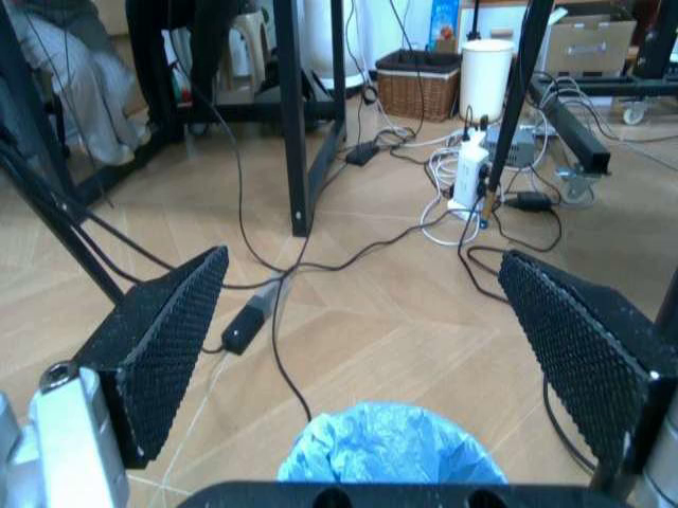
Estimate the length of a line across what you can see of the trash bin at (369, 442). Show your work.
Actual size ≈ 17.5 cm
Opposite edges: (296, 442), (479, 444)
Size in the image = √((479 - 296)² + (444 - 442)²) = 183 px
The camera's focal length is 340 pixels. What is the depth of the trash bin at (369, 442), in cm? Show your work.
Depth = focal length · actual size / size in the image = 340 · 17.5 / 183 = 32.5 cm
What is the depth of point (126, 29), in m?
2.224
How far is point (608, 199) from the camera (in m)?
1.171
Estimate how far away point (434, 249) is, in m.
1.020
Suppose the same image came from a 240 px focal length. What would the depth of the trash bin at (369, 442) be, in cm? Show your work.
Depth = focal length · actual size / size in the image = 240 · 17.5 / 183 = 23.0 cm
